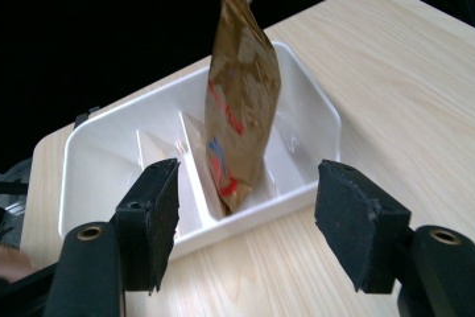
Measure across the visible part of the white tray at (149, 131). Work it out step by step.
Physical size ≈ 16.0 cm
Edge pixels: (164, 86), (224, 238)
Size in pixels = √((224 - 164)² + (238 - 86)²) = 163 px
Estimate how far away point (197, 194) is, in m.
0.314
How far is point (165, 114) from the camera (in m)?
0.310
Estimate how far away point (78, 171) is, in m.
0.280
